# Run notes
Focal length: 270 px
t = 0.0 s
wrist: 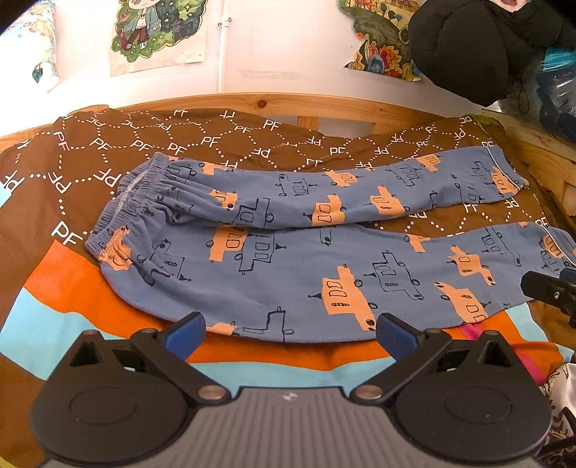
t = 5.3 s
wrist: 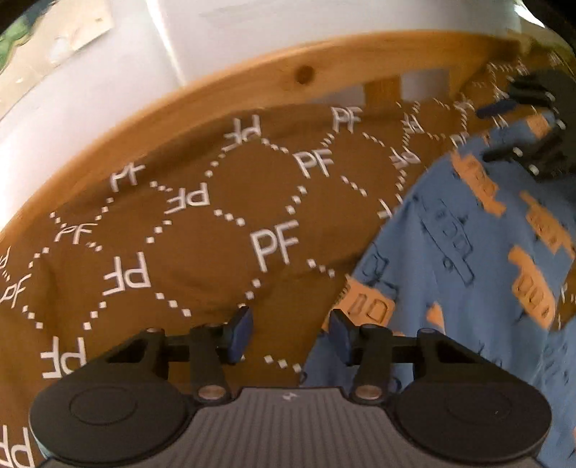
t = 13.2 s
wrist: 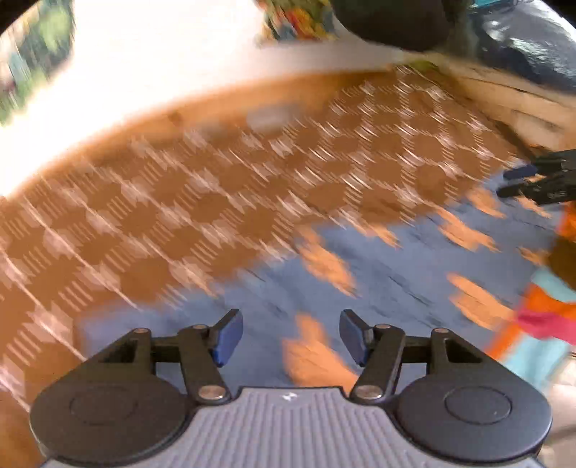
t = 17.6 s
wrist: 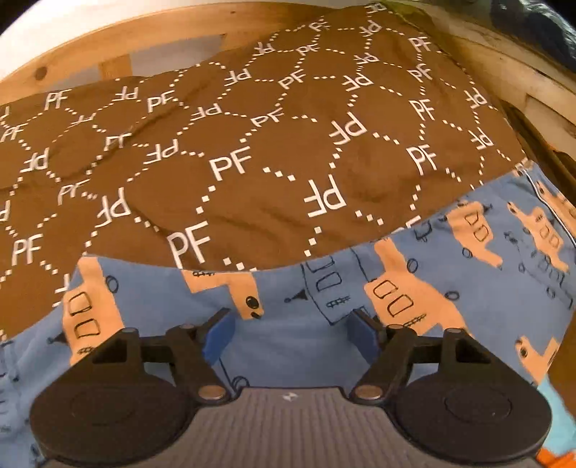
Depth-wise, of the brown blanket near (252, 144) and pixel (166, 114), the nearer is the brown blanket near (252, 144).
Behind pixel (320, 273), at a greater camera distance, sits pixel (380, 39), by 9.5 centimeters.
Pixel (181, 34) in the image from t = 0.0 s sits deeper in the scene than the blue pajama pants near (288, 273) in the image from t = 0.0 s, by 18.4 centimeters.
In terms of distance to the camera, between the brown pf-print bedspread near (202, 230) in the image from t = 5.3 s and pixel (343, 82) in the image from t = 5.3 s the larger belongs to pixel (343, 82) in the image from t = 5.3 s.
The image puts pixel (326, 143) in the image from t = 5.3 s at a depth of 21.1 centimeters.
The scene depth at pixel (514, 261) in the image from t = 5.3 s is 17.3 centimeters.
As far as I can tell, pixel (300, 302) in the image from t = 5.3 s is 17.0 centimeters from the camera.
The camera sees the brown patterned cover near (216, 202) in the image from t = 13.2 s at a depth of 38.0 centimeters.
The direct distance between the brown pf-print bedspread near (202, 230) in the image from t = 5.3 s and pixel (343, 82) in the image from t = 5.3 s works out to 20.1 centimeters.
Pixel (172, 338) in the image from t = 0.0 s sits 9.4 centimeters from the camera.
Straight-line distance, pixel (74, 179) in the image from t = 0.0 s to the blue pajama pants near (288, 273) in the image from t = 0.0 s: 28.5 centimeters.
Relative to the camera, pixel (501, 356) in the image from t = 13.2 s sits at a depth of 17.2 centimeters.
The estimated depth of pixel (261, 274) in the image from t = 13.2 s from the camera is 26.7 centimeters.
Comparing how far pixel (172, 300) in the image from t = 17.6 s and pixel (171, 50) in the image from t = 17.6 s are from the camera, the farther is pixel (171, 50) in the image from t = 17.6 s.
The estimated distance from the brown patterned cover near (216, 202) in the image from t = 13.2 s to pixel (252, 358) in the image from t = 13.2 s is 24.6 centimeters.
